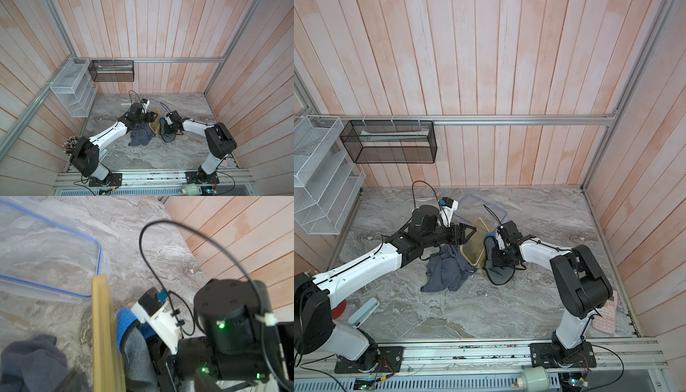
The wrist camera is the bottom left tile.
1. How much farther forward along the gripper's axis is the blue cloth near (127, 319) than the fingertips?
About 0.114 meters, forward only.
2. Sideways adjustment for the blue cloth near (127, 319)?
Roughly 0.015 meters to the left for the blue cloth near (127, 319).
